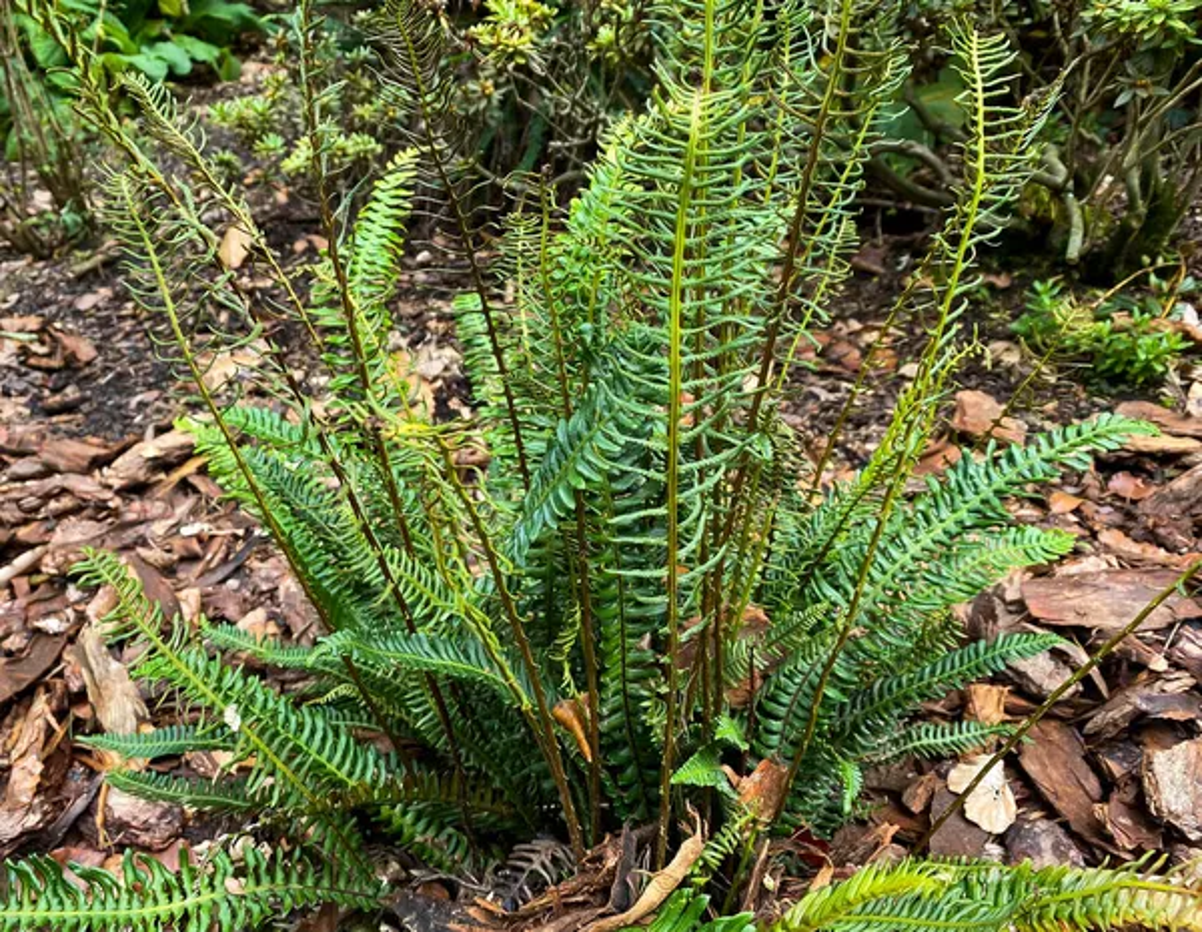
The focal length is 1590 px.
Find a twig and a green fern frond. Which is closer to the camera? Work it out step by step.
Twig: pixel (1056, 698), depth: about 82.1 cm
Green fern frond: pixel (161, 742), depth: about 100.7 cm
Depths: 82.1 < 100.7
Answer: twig
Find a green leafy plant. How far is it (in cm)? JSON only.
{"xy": [1106, 331], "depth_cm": 132.5}
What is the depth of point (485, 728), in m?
0.98
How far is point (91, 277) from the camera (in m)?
1.78
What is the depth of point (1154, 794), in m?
0.99
